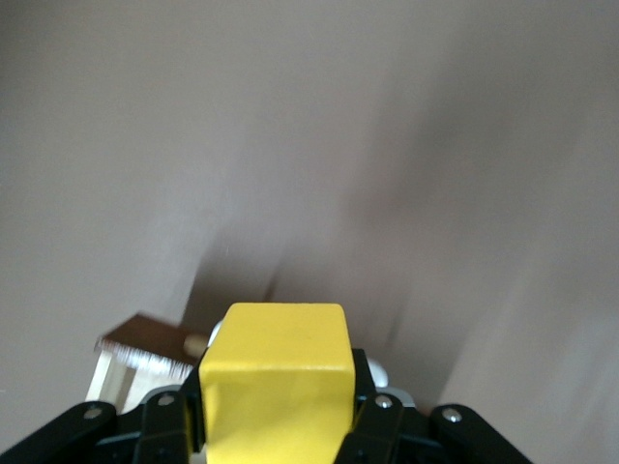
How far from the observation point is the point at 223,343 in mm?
131

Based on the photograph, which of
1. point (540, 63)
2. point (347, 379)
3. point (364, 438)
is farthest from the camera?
point (540, 63)

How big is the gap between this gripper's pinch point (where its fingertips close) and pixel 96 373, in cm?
23.1

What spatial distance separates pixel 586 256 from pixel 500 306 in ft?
0.415

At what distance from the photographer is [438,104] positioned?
0.450 metres

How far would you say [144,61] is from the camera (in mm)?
441

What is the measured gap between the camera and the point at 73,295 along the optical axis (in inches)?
18.75

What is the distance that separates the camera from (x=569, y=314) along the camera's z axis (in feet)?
1.595

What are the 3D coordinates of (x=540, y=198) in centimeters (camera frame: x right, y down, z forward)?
(28.6, -4.4, 46.6)

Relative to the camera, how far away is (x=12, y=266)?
0.471 m

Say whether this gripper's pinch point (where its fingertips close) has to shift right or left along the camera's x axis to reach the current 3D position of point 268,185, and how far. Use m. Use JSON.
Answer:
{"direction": "left", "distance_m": 0.043}

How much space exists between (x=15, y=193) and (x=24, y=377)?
241 millimetres

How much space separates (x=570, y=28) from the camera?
1.441 feet

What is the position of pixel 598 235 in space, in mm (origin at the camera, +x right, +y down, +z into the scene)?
(365, 2, 473)

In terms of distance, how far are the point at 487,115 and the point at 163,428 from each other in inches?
18.73

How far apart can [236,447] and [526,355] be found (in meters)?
0.490

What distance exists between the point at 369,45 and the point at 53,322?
1.730 ft

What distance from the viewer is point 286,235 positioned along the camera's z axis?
18.48 inches

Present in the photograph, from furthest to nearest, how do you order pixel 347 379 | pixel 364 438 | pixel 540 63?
pixel 540 63 → pixel 347 379 → pixel 364 438

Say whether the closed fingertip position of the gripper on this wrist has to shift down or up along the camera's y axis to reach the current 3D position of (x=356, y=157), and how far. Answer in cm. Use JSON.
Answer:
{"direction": "up", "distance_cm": 15.3}

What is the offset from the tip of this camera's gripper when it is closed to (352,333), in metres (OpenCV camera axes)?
(0.063, 0.070, 0.322)

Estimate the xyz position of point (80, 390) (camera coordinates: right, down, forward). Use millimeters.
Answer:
(-307, 208, 492)

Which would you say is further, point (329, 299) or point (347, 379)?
point (329, 299)

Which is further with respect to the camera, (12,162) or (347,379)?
(12,162)

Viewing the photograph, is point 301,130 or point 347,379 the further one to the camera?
point 301,130

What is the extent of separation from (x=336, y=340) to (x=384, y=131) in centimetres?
36.6

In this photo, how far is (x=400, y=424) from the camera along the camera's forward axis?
0.341 ft
